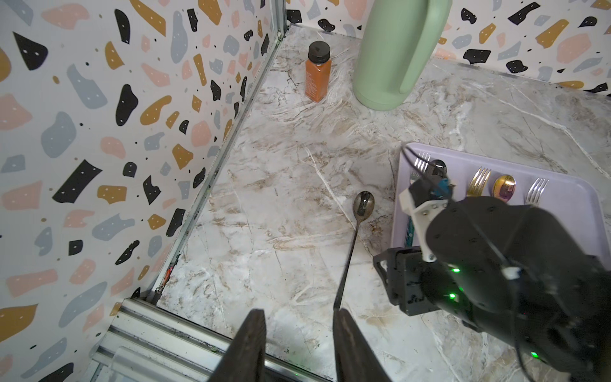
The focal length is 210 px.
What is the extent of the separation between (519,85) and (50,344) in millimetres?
962

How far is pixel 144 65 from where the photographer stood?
0.290m

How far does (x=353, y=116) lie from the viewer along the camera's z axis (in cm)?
48.2

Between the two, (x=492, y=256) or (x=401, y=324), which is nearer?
(x=492, y=256)

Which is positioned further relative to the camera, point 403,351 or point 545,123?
point 545,123

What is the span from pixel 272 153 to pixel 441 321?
417 mm

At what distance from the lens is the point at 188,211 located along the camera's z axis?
0.434m

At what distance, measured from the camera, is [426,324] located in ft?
1.147

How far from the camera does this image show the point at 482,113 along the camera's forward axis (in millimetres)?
480

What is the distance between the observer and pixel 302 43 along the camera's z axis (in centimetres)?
55.5

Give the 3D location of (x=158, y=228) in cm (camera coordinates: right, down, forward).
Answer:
(-26.3, 5.4, 39.0)

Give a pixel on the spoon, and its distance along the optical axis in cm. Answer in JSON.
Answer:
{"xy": [361, 204], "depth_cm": 39.7}

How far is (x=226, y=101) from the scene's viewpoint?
489 millimetres

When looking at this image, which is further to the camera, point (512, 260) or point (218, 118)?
point (218, 118)

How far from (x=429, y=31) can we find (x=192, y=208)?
48.5 cm

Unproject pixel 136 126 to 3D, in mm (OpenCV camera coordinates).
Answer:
(-235, -93, 301)

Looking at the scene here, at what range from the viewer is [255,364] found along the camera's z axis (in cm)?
7.6

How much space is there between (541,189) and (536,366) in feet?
0.972
